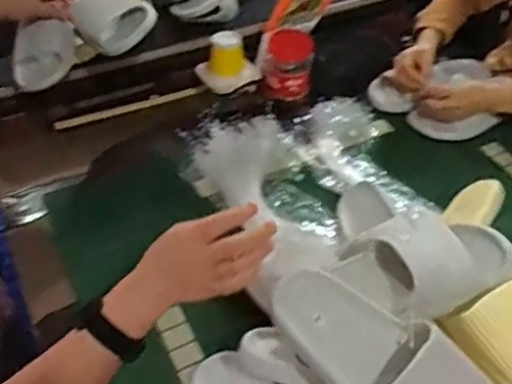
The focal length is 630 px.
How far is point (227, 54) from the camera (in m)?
1.19
